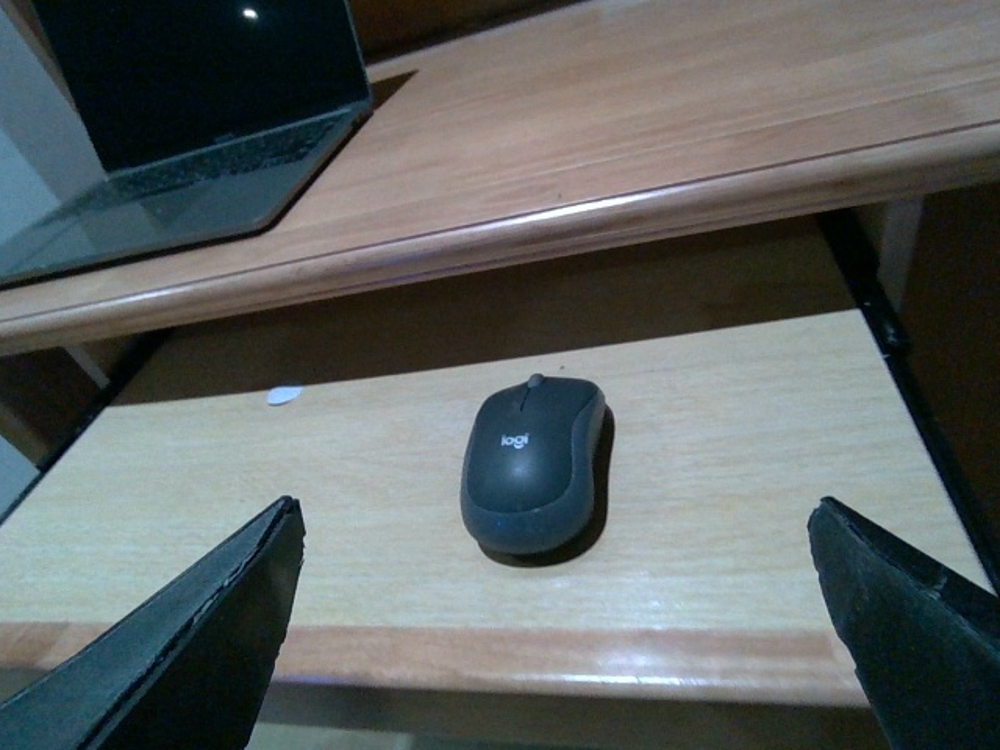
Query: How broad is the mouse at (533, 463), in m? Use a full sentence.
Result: Side to side, the width of the mouse at (533, 463) is about 0.052 m.
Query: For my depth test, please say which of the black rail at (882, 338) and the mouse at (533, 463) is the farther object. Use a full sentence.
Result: As for the black rail at (882, 338) and the mouse at (533, 463), the farther away is the black rail.
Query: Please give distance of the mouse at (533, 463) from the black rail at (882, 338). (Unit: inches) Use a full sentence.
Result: The direct distance between the mouse at (533, 463) and the black rail at (882, 338) works out to 6.8 in.
